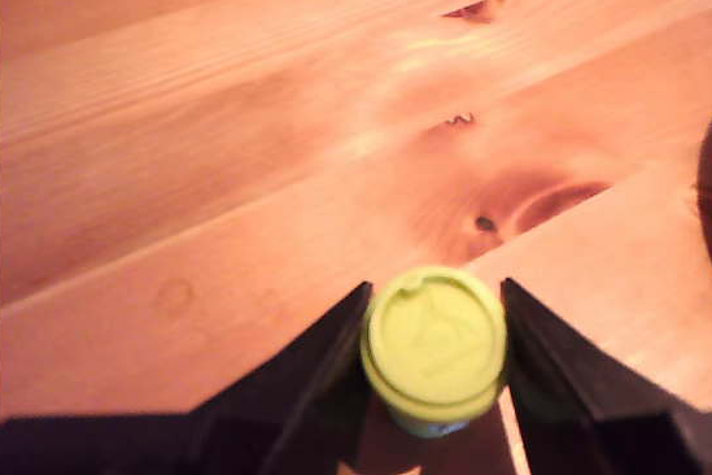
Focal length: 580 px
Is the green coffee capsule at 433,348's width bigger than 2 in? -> No
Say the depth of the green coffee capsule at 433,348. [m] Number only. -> 0.108
